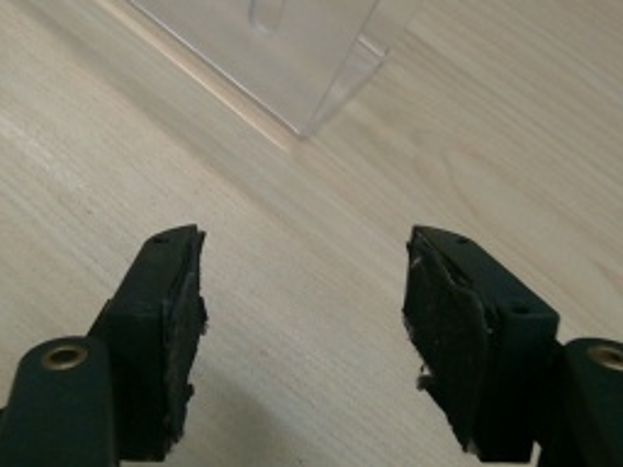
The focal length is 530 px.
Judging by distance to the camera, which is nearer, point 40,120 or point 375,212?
point 40,120

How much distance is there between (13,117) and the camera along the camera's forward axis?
5.83 inches

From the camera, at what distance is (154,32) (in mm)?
183

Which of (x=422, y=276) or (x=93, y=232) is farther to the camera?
(x=93, y=232)

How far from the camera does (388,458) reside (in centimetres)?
14.2

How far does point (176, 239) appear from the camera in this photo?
0.299ft

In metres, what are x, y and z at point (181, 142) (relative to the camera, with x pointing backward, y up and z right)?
(-0.166, 0.029, -0.042)

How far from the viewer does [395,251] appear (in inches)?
6.92

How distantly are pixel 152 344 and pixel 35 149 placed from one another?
105 mm

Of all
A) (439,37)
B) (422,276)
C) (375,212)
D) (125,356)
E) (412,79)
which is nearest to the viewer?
(125,356)

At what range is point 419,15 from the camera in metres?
0.245

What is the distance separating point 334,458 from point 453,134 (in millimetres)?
133

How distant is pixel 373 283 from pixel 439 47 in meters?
0.126

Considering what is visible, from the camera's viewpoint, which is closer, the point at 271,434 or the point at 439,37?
the point at 271,434

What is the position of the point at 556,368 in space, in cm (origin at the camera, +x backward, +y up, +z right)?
(-7.2, -1.8, 3.2)

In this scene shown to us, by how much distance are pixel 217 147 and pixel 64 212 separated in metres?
0.053

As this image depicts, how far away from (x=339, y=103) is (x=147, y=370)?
0.492ft

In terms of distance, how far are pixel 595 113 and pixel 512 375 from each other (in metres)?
0.223

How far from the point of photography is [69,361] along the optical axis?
65 mm

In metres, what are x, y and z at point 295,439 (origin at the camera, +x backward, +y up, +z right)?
(-0.135, -0.053, -0.004)

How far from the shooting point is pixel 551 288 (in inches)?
7.61

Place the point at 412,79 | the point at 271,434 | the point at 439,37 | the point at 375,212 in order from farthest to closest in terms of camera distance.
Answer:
the point at 439,37 > the point at 412,79 > the point at 375,212 > the point at 271,434

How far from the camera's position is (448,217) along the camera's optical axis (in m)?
0.192
